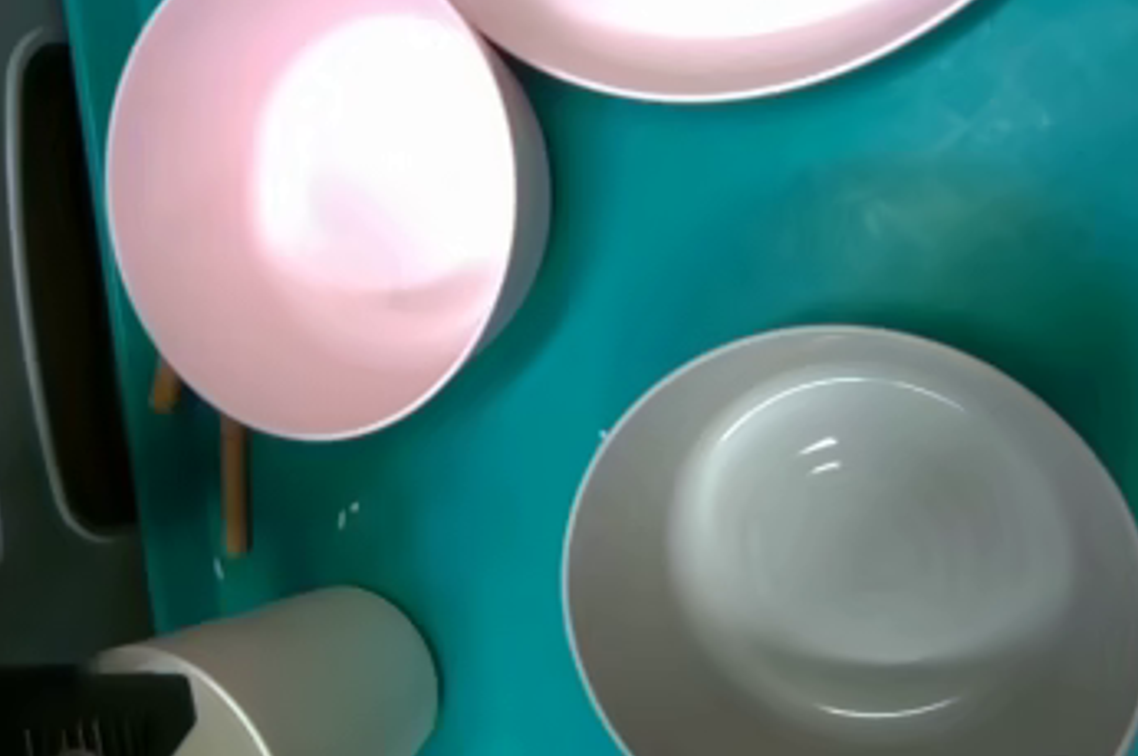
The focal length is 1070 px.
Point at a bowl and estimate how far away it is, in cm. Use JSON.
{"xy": [323, 133], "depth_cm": 29.3}
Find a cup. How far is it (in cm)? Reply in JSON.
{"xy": [310, 672], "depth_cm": 27.1}
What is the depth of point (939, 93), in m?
0.237
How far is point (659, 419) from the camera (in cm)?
23.7
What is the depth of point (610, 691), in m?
0.245
